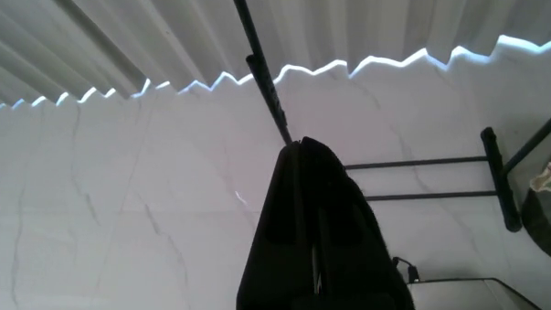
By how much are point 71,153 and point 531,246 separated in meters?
2.140

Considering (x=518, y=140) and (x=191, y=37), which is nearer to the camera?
(x=518, y=140)

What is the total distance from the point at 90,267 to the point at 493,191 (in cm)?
168.8

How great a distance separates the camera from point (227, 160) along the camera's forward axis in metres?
1.410

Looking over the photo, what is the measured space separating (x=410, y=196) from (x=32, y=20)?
1.822 metres

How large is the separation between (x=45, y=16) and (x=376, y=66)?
1.541m

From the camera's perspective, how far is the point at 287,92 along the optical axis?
59.45 inches

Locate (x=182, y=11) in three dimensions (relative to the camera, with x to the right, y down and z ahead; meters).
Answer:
(-0.392, -0.605, 1.253)

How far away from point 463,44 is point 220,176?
1.202 meters

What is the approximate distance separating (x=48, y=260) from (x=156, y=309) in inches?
25.63

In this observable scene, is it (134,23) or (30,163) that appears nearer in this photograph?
(134,23)

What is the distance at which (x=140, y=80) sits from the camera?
171.7 cm

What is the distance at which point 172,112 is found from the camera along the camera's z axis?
1.623 meters

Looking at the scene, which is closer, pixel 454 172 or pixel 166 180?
pixel 454 172

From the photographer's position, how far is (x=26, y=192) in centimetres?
161.0

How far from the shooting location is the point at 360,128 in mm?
1330

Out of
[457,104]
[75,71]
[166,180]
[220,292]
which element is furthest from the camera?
[75,71]

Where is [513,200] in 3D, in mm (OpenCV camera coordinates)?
(839, 161, 1025)

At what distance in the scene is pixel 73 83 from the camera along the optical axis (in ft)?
5.709

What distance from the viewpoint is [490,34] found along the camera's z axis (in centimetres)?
119.7

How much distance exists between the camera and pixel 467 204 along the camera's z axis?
107.8 cm

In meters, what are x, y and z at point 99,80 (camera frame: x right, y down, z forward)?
(-1.011, -0.425, 1.700)

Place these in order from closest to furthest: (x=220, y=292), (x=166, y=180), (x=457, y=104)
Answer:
(x=220, y=292)
(x=457, y=104)
(x=166, y=180)
